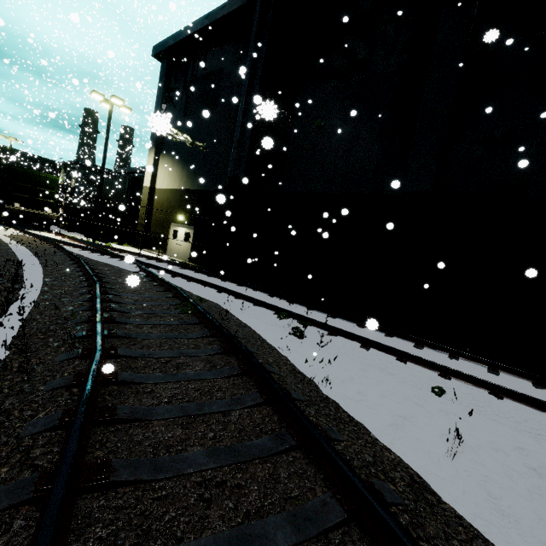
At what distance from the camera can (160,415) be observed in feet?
9.53

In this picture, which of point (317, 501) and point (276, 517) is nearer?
point (276, 517)

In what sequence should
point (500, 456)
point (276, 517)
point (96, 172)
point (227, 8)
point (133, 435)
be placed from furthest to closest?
point (96, 172) > point (227, 8) > point (500, 456) > point (133, 435) > point (276, 517)

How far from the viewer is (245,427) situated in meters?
3.00

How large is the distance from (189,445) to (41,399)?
1.66 m

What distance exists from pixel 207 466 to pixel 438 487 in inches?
92.8

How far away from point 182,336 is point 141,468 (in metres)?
3.09

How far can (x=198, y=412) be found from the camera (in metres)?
3.08

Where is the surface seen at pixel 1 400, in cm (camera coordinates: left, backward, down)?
(277, -279, 130)

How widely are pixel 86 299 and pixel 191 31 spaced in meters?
20.5

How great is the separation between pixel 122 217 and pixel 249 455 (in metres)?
24.8

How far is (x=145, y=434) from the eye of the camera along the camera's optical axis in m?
2.63

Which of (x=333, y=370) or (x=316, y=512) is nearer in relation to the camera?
(x=316, y=512)

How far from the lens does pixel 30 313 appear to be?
5.23m

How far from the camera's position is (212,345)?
5094 mm

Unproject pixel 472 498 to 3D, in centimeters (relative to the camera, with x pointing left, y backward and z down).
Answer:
(-199, -273, 226)

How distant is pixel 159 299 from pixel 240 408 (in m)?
5.12

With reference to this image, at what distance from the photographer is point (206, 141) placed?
717 inches

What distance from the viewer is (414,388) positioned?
515cm

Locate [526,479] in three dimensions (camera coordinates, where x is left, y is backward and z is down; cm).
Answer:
(-297, -320, 241)

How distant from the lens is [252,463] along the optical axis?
2529mm

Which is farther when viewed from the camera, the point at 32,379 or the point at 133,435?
the point at 32,379

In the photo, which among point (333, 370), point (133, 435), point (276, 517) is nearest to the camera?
point (276, 517)
